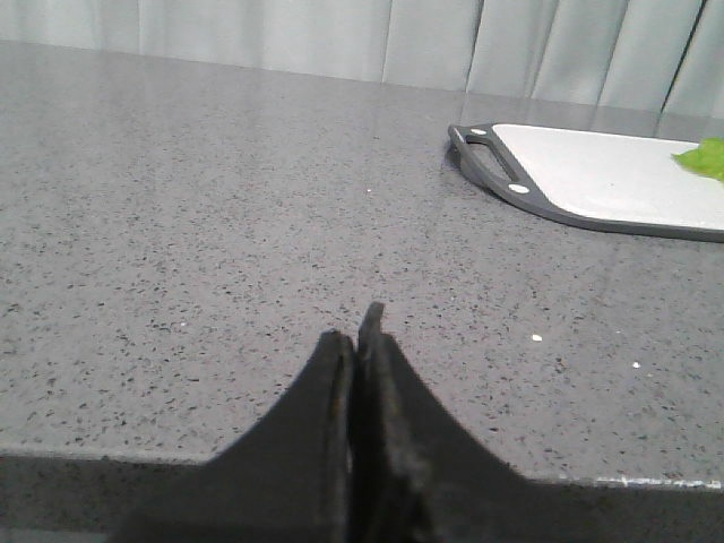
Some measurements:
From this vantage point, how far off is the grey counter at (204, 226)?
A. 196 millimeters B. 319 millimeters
B. 319 millimeters
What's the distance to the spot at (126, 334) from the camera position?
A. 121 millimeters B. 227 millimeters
B. 227 millimeters
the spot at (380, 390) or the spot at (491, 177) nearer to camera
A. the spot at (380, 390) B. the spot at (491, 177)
A. the spot at (380, 390)
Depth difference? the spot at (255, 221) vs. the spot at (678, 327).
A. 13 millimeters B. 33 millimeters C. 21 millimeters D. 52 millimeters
D. 52 millimeters
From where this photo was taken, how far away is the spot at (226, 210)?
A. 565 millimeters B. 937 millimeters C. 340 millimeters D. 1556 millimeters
C. 340 millimeters
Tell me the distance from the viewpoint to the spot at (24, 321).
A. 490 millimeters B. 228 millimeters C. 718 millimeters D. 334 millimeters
B. 228 millimeters
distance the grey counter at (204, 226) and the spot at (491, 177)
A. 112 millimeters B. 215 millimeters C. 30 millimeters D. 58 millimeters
B. 215 millimeters
